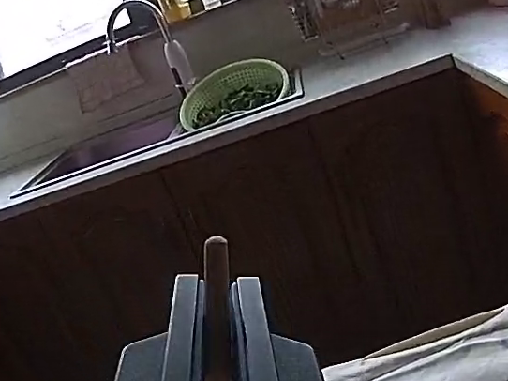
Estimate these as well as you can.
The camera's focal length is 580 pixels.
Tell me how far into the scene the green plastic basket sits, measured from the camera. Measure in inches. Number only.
62.6

